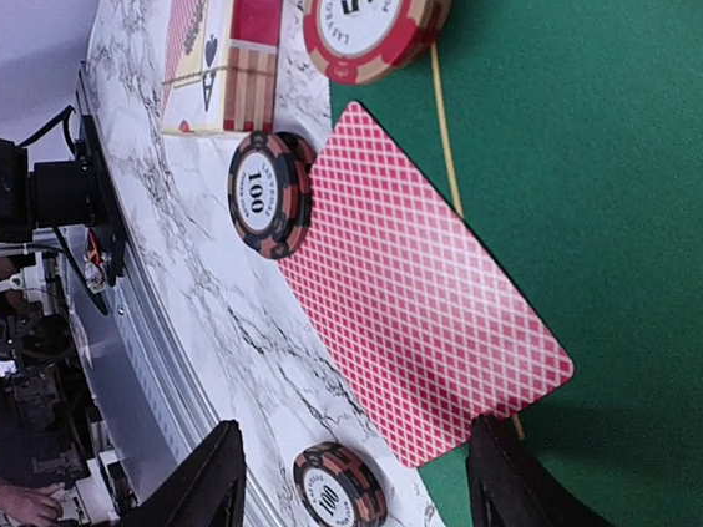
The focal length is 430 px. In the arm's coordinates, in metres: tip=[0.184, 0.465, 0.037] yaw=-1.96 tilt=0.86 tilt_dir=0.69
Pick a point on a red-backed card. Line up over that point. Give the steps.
Red-backed card: pixel (436, 340)
Going straight down, the gripper lands at: (414, 411)
Gap right in the image ~ 0.006 m
Gap up in the image ~ 0.022 m
Image right, in the arm's axes = (cos(yaw), sin(yaw)) = (cos(-1.96), sin(-1.96)) = (-0.379, -0.925)
Image up, in the arm's axes = (-sin(yaw), cos(yaw)) = (0.925, -0.379)
Move = gap right * image right + gap up * image up = 0.006 * (-0.379, -0.925) + 0.022 * (0.925, -0.379) = (0.018, -0.014) m
Goal = tip + move = (0.184, 0.465) + (0.018, -0.014) = (0.202, 0.451) m
Distance to move = sqrt(0.018**2 + (-0.014)**2) = 0.023 m
Lined up before moving (within 0.02 m)? 0.023 >= 0.02, so no
